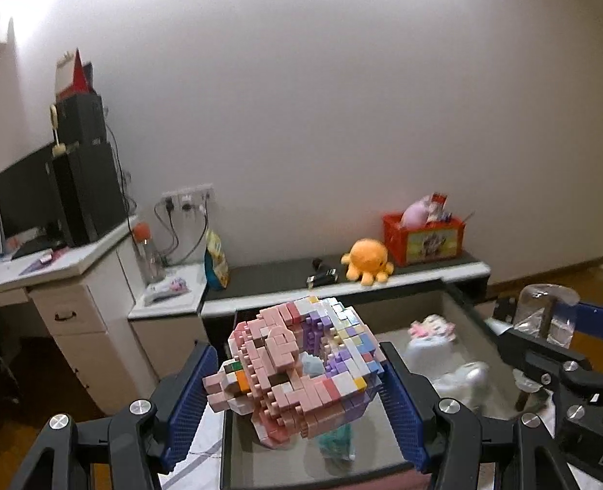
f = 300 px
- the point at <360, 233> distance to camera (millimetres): 1363
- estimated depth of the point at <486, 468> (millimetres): 166
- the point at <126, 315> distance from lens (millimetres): 968
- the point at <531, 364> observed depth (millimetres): 93
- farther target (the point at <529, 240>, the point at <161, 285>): point at <529, 240>
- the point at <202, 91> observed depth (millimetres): 1072
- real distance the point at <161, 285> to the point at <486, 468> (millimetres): 1210
